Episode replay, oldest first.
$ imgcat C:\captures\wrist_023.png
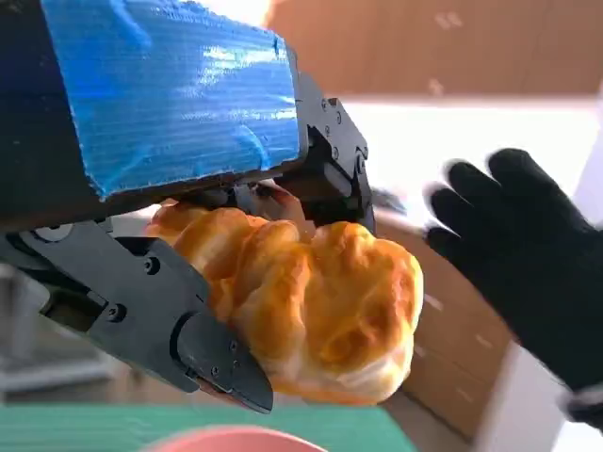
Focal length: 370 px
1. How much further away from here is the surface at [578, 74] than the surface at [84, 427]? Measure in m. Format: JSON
{"result_m": 1.0}
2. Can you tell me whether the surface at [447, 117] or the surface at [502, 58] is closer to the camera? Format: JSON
{"result": "surface at [502, 58]"}
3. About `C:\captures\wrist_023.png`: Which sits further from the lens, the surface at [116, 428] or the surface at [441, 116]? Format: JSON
{"result": "surface at [441, 116]"}
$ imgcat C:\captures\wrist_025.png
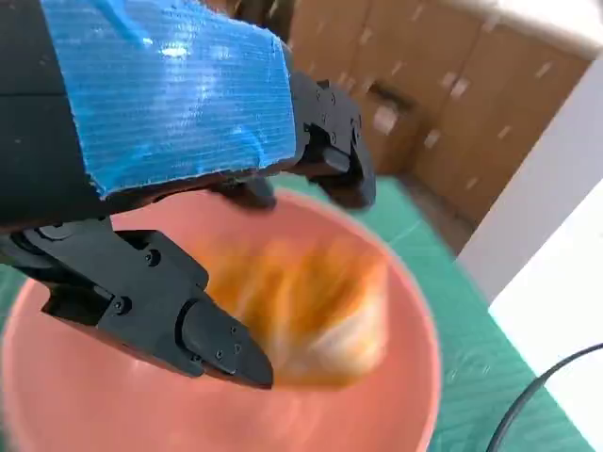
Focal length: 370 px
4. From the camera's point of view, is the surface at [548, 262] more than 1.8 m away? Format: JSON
{"result": false}
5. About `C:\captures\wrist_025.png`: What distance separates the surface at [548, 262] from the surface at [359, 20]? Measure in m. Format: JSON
{"result_m": 1.7}
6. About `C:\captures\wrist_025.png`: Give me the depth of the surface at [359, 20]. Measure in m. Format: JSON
{"result_m": 2.0}
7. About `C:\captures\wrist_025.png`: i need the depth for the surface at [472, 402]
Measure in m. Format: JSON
{"result_m": 0.3}
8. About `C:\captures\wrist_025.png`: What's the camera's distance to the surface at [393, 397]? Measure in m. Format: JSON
{"result_m": 0.2}
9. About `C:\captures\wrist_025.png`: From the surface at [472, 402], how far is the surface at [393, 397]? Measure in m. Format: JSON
{"result_m": 0.1}
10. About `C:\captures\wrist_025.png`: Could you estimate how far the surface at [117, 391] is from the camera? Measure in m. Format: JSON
{"result_m": 0.2}
